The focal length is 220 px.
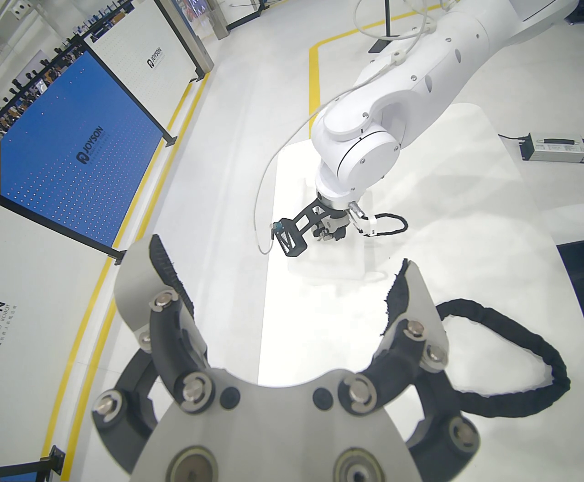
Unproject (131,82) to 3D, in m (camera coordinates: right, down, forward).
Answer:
(-1.522, -1.663, 2.104)

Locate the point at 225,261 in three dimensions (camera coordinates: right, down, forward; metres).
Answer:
(-0.360, 0.107, 1.444)

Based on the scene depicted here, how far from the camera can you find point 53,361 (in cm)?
144.5

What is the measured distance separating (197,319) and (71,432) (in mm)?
1199

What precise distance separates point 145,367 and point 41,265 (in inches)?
83.16

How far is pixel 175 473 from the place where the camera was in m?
0.044

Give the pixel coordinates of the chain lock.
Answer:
(530,339)

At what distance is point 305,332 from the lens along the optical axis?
1.545ft

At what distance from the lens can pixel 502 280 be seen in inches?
14.97

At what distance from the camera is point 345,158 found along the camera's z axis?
0.796 feet

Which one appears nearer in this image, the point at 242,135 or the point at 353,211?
the point at 353,211

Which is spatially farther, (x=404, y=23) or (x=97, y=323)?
(x=404, y=23)

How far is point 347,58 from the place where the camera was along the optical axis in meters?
2.009

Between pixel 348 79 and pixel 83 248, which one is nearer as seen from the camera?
pixel 83 248

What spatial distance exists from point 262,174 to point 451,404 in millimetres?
1752

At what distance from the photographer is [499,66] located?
134.6 centimetres

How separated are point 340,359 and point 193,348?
0.421 metres

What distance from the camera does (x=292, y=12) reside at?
3163 millimetres
